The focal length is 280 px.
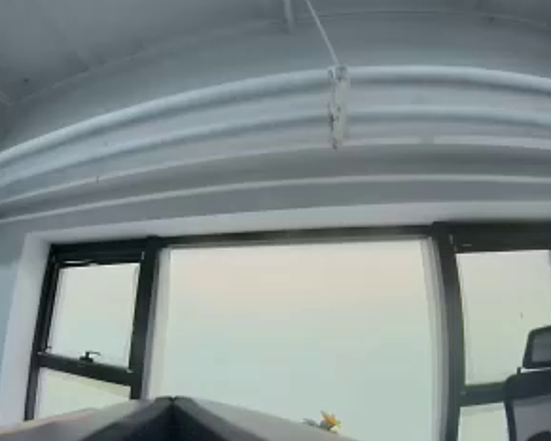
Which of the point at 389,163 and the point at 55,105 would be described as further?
the point at 55,105

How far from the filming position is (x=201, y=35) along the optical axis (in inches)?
77.99

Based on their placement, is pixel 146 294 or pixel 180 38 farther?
pixel 180 38

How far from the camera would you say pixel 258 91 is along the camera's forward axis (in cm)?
106.4

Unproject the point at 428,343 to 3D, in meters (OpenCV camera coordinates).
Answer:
(0.851, 0.614, 1.473)

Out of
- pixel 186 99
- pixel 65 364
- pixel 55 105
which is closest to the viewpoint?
pixel 186 99

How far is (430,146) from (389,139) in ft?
0.862

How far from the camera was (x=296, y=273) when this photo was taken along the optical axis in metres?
1.677

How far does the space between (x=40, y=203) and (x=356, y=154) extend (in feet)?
6.943

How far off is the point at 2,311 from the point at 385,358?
2.424 metres

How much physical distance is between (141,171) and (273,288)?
3.346 feet

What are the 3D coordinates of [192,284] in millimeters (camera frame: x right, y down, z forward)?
(-499, 397, 1684)

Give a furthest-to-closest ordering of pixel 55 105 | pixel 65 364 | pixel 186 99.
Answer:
pixel 55 105 → pixel 65 364 → pixel 186 99

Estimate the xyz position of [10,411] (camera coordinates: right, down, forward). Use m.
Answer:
(-1.664, 1.286, 1.082)

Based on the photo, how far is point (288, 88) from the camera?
106.3cm

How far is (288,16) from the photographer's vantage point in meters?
1.810

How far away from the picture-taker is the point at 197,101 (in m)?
1.065

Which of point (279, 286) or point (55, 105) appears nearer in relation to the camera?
point (279, 286)

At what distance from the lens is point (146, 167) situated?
136.4 cm

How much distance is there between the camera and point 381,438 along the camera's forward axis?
1.286 metres

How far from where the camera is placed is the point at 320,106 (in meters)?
1.233

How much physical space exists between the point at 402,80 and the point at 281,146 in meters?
0.564

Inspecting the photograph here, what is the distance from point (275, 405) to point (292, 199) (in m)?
1.079
